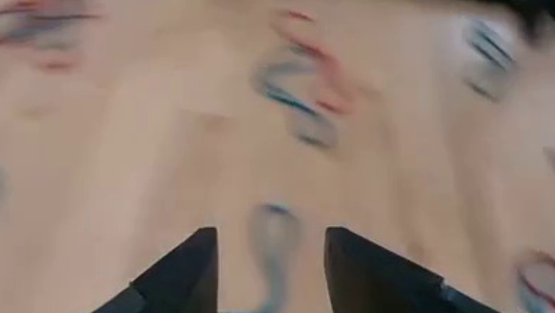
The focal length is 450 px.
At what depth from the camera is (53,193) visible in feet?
0.952

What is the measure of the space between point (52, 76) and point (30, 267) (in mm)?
176

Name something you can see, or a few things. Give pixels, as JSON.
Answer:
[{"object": "single blue rubber band", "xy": [277, 280]}]

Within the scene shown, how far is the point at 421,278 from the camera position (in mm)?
80

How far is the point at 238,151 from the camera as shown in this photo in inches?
13.83

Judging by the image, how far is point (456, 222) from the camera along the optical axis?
0.351 meters

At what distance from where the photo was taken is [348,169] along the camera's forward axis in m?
0.364

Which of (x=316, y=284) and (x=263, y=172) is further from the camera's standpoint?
(x=263, y=172)

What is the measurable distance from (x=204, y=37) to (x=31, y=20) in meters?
0.161

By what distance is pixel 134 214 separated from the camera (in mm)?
294

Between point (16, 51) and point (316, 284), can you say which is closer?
point (316, 284)

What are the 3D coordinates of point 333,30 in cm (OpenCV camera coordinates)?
(5.7, -13.2, 48.9)

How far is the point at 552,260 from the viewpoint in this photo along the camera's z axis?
0.346 m

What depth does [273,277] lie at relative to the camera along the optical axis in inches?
11.27

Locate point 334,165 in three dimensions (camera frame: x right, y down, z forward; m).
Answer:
(0.044, 0.007, 0.363)

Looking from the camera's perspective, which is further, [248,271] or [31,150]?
[31,150]

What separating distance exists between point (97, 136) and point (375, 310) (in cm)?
29.8

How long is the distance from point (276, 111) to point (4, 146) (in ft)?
0.699
